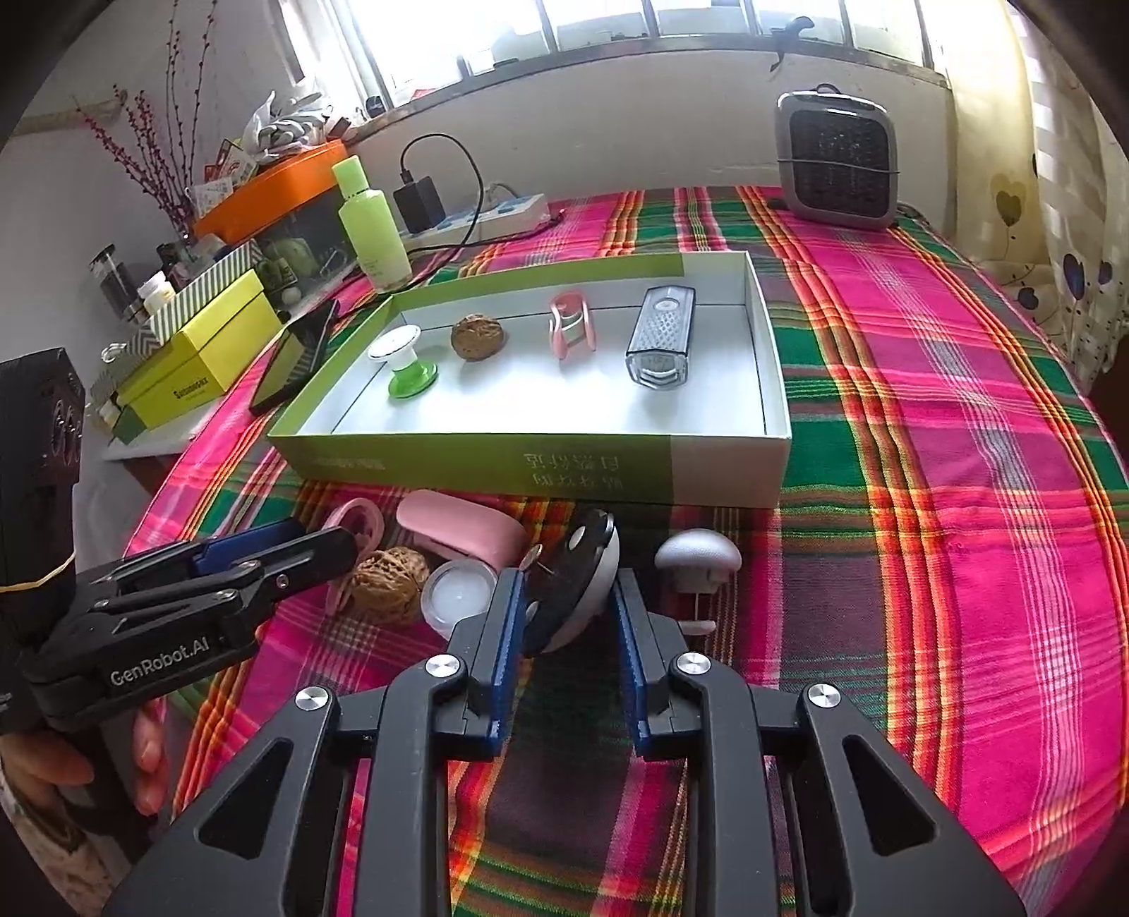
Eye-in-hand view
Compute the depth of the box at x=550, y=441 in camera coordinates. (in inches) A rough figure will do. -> approximately 6 inches
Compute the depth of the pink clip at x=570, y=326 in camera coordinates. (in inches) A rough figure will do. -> approximately 9 inches
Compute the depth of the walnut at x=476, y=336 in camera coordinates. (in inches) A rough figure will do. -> approximately 9 inches
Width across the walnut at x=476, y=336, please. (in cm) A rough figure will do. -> approximately 3 centimeters
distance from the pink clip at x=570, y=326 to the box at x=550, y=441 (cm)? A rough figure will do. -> approximately 11 centimeters
